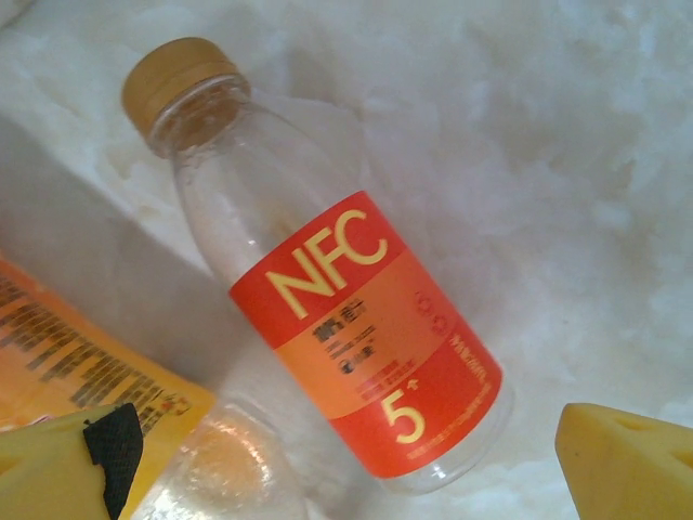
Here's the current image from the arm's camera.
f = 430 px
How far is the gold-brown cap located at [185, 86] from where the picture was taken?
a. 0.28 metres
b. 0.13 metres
b
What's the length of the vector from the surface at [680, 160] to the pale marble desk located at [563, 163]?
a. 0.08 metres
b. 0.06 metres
b
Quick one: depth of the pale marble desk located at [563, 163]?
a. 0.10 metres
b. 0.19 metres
b
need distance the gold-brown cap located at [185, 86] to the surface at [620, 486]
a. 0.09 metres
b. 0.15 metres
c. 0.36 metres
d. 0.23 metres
b
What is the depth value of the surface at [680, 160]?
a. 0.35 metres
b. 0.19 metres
b
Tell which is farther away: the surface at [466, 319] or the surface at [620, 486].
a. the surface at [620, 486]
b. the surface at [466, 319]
b
